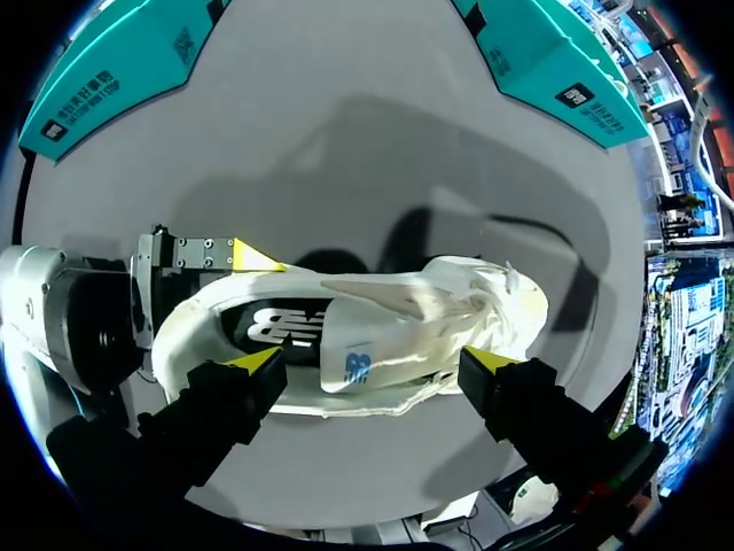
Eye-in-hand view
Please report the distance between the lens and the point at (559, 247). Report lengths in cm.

24.9 cm.

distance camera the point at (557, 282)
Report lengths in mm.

249 mm.

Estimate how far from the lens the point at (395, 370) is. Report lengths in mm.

116 mm.

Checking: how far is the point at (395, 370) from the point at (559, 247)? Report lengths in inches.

11.1 in.

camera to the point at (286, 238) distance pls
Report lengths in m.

0.190 m.

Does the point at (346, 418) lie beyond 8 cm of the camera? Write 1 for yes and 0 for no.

1

